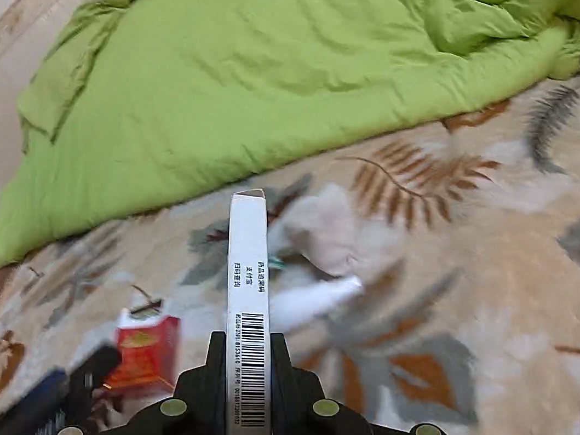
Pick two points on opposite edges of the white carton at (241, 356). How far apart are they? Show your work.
Actual size ≈ 1.3 cm
Edges: (225, 356), (270, 357)
Size in the image = √((270 − 225)² + (357 − 356)²) = 45 px
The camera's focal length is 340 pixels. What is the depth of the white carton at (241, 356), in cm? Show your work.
Distance = focal length × actual size / size in the image = 340 × 1.3 / 45 = 9.8 cm
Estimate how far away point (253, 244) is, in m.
0.112
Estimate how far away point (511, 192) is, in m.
0.213
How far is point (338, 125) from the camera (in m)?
0.365
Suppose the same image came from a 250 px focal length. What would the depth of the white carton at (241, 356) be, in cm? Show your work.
Distance = focal length × actual size / size in the image = 250 × 1.3 / 45 = 7.2 cm
